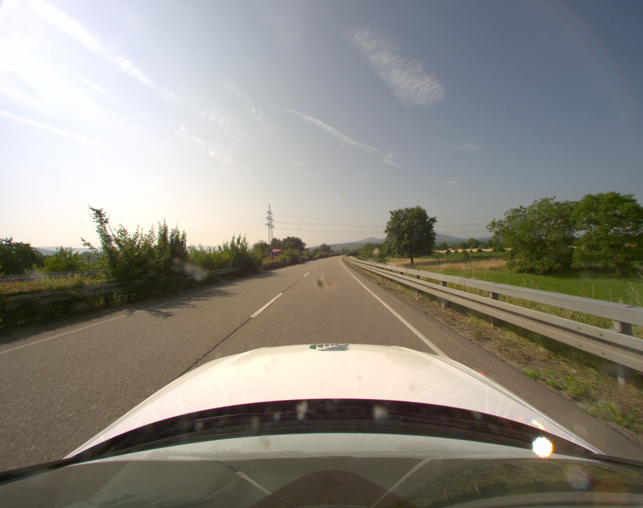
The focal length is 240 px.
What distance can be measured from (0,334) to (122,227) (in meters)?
5.28

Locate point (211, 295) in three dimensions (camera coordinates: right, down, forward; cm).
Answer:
(-474, 174, 993)

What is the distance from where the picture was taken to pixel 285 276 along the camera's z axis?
61.3 ft

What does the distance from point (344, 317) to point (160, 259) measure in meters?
7.96

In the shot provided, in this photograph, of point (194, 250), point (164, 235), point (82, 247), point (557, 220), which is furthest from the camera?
point (557, 220)

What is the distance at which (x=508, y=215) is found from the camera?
1685 inches

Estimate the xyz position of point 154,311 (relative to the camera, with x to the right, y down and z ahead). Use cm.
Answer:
(-519, 175, 728)

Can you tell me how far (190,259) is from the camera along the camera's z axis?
12.0 metres

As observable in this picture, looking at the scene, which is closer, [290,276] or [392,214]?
[290,276]

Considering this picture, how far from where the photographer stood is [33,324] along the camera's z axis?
19.7 ft

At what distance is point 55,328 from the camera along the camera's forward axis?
563cm

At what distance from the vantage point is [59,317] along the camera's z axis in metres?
6.55

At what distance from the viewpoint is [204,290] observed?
11.5 meters

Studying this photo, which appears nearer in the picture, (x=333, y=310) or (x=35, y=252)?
(x=333, y=310)

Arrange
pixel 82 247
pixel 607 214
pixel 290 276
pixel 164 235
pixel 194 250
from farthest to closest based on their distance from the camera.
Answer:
pixel 607 214
pixel 290 276
pixel 194 250
pixel 164 235
pixel 82 247

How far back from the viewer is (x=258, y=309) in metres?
7.12

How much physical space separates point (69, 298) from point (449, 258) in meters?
80.6

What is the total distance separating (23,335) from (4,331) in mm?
847

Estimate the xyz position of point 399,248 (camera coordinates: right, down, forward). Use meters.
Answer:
(19.20, -1.15, 62.95)

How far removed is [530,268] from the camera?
3952 cm

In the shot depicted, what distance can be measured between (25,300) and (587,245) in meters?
48.0

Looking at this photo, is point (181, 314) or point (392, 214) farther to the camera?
point (392, 214)

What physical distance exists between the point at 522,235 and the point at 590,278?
9.46 m
